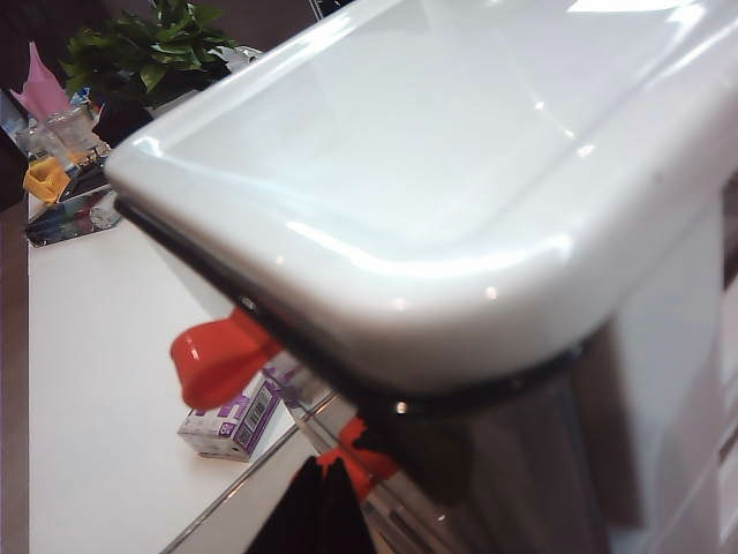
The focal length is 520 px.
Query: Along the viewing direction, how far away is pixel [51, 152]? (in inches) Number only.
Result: 48.6
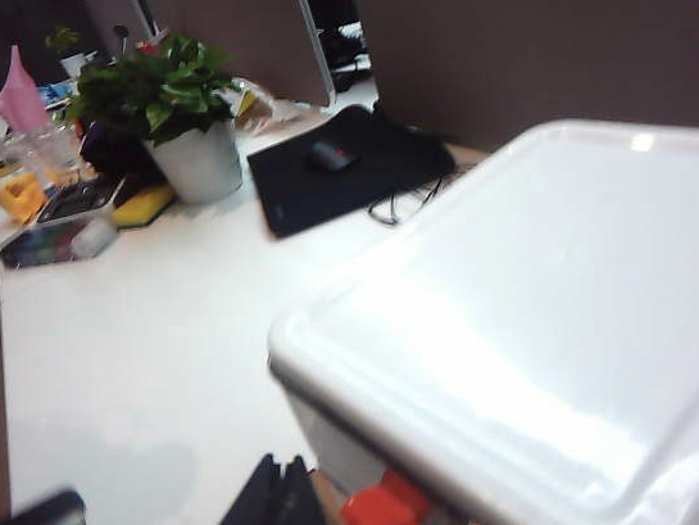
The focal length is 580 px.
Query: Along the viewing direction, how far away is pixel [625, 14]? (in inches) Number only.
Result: 22.2
